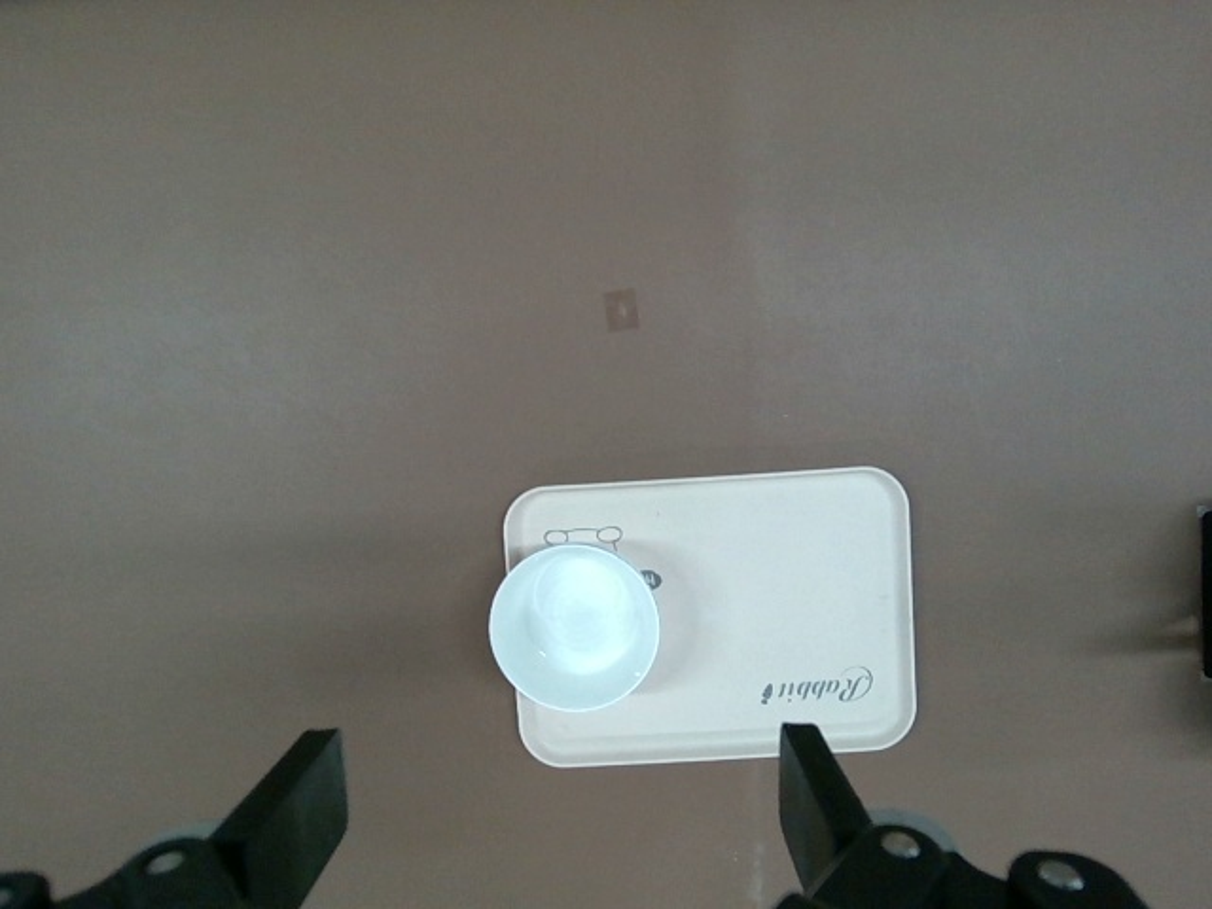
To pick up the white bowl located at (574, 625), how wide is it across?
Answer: 119 millimeters.
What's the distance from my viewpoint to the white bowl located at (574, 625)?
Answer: 553 millimeters.
